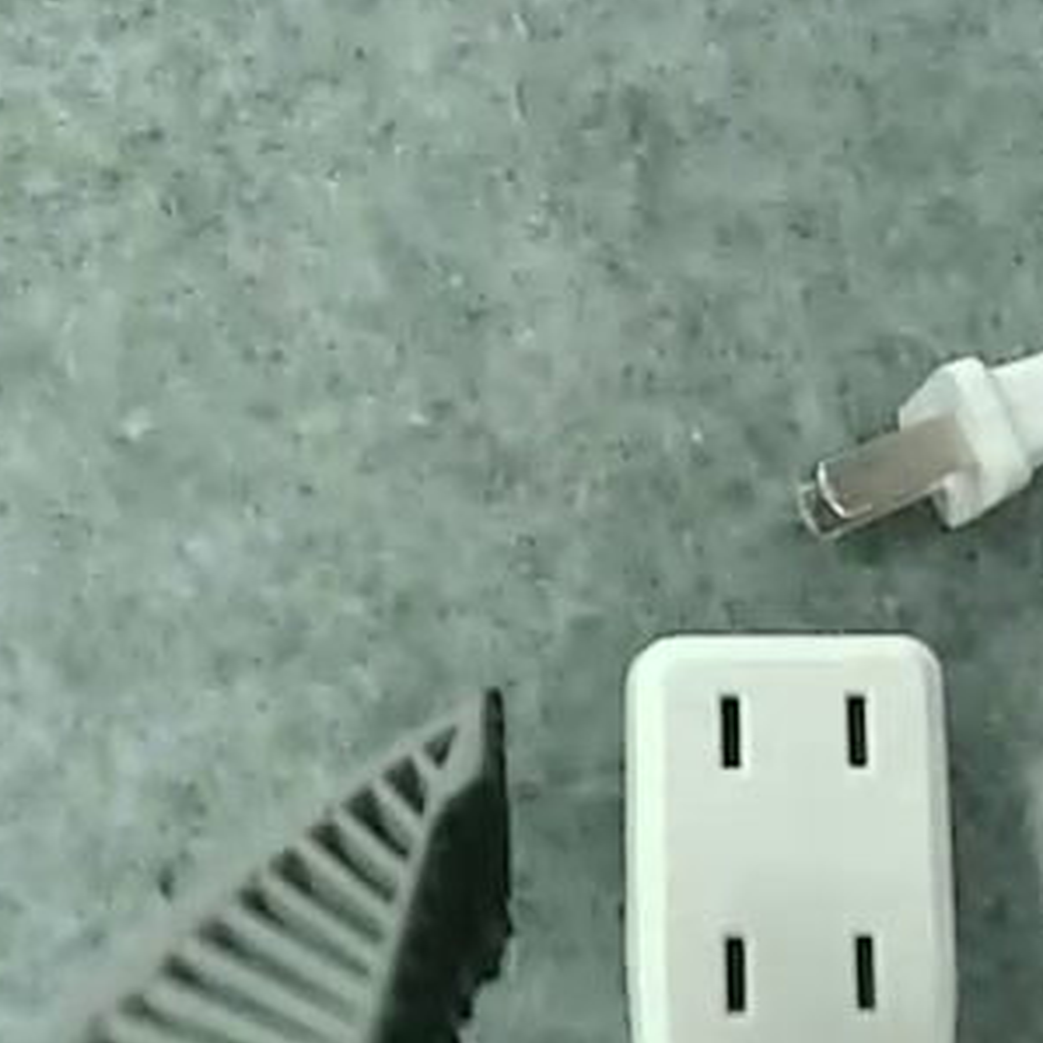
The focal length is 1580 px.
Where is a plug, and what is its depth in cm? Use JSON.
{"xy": [1027, 411], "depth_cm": 16.3}
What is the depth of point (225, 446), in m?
0.170
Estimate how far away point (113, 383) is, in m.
0.171
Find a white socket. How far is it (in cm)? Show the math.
Position in the image: (789, 897)
Opposite edges: (624, 946), (953, 946)
Apparent span = 953 - 624 = 329 px
Physical span ≈ 3.0 cm
Distance = focal length × physical span / apparent span = 1580 × 3.0 / 329 = 14.4 cm
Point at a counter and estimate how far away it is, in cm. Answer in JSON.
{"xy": [82, 148], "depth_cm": 17.8}
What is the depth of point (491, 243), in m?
0.180
